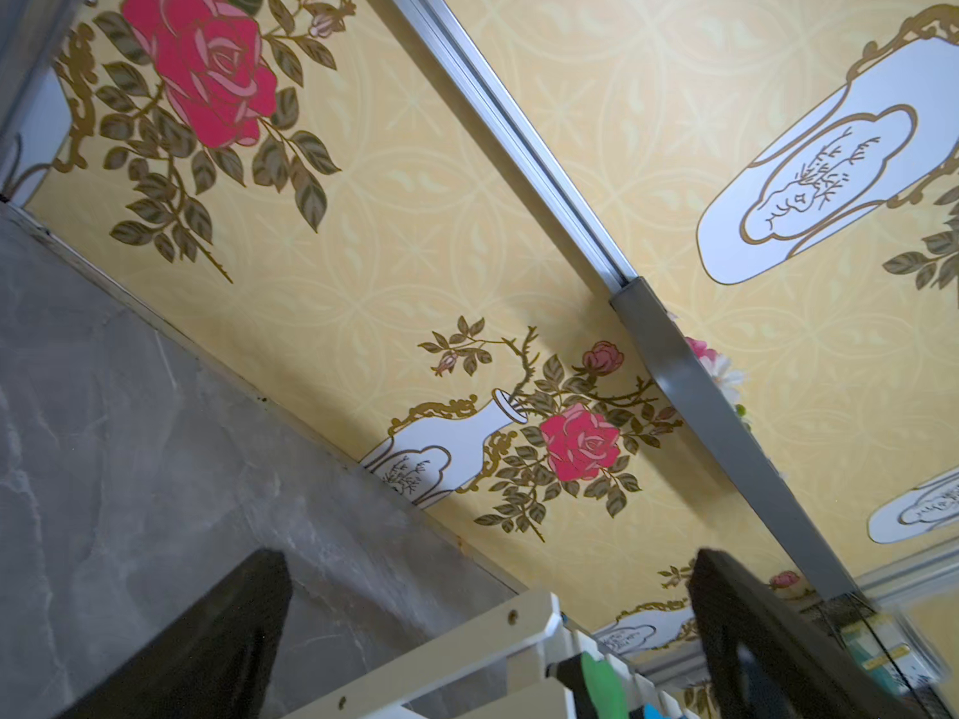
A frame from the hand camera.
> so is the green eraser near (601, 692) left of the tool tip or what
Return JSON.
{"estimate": false}
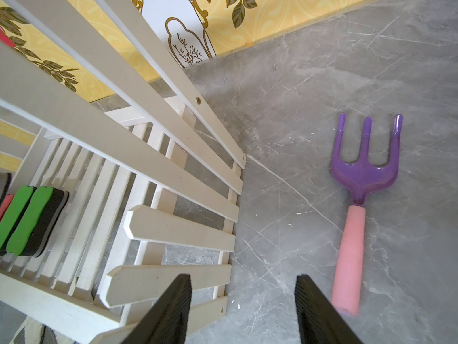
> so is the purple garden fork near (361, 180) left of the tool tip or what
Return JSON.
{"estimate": false}
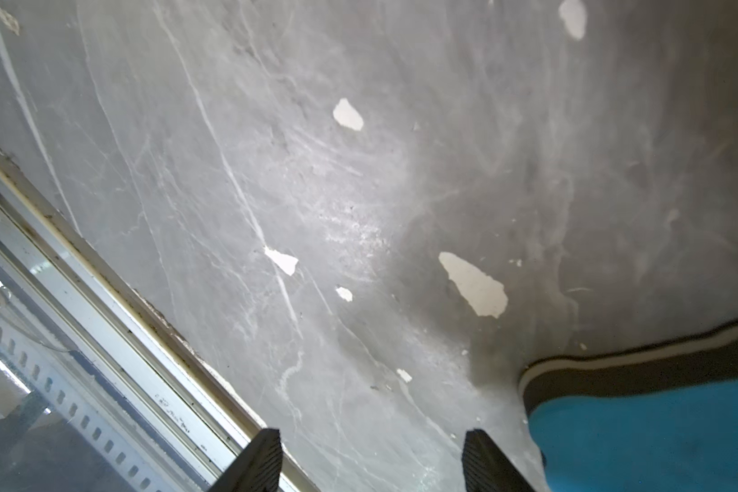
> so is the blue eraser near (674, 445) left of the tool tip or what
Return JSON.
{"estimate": false}
